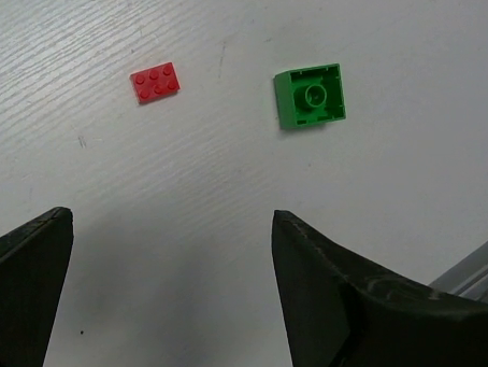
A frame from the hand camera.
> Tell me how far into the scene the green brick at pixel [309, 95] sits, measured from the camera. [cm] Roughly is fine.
roughly 25 cm
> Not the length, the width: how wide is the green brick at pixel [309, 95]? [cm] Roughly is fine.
roughly 4 cm
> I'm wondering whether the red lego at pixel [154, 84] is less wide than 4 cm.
yep
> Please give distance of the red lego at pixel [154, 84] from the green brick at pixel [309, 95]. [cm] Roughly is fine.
roughly 9 cm
